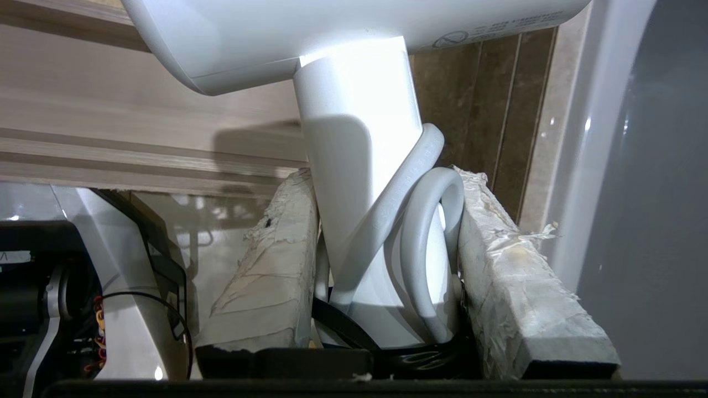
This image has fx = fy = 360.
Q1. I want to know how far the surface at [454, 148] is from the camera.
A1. Approx. 0.638 m.

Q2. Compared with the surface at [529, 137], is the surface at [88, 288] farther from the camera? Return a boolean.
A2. True

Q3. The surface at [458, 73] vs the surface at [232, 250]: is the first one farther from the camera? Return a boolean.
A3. False

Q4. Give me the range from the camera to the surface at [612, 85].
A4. Approx. 0.461 m.

